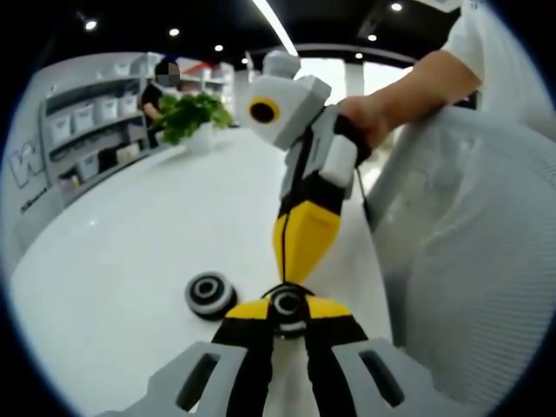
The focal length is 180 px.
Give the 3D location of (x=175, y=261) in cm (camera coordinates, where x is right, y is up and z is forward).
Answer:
(-12.6, -5.7, 18.5)

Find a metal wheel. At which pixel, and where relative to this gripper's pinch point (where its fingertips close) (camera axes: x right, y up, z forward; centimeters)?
(287,304), offset (-0.1, -0.7, 0.7)

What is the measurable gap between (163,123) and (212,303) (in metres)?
0.793

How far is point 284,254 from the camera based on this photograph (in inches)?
4.54

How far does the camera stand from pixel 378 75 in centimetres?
339.8

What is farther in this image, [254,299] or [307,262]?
[254,299]

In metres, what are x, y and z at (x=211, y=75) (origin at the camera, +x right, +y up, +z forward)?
(-1.536, 2.960, 2.901)

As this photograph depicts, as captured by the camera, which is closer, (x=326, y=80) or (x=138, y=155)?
(x=138, y=155)

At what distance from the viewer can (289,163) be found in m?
0.171

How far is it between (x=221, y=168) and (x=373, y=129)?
40.9cm

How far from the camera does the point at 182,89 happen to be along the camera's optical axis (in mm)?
2395

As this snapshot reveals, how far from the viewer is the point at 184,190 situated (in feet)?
1.200

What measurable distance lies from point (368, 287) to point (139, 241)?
12.11 inches

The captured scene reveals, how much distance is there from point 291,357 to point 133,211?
40.0 cm

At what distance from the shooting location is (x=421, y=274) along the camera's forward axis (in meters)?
0.147

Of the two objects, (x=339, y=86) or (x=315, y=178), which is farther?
(x=339, y=86)

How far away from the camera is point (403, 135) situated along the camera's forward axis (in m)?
0.219

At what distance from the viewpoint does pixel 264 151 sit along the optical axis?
619 mm
